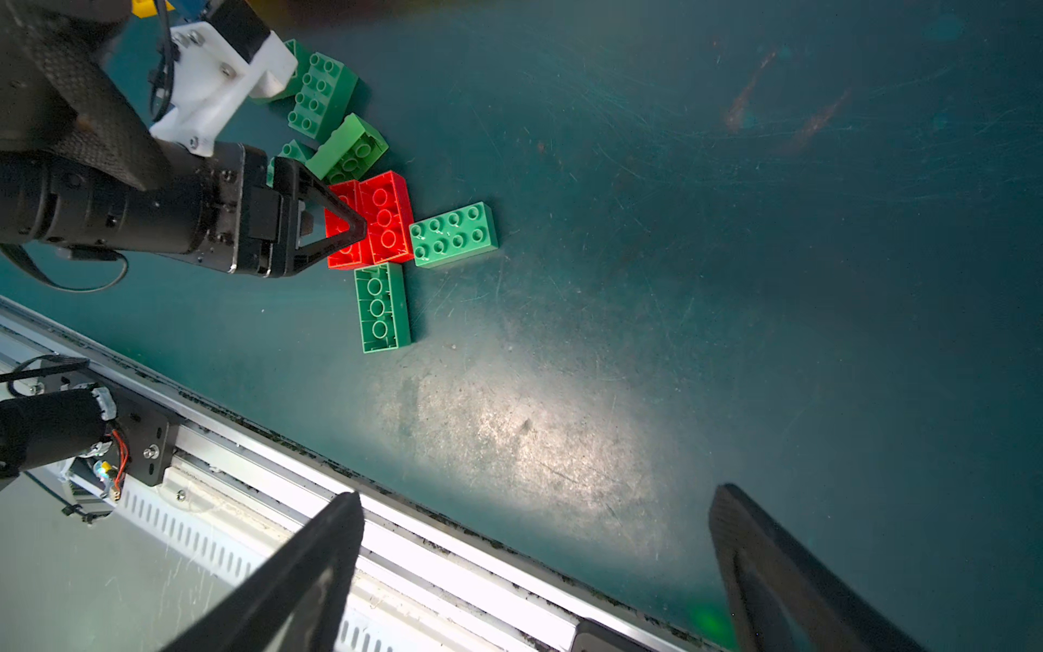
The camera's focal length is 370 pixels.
In this wrist photo, which way must the studs-up brick at (327, 82) be shifted sideways to sit at the horizontal centre? Answer in JSON.
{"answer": "right"}
Which way in the image, up or down, should the robot move the studs-up brick at (327, 82) to put it at the green lego at (454, 236)? Answer in JSON.
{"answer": "down"}
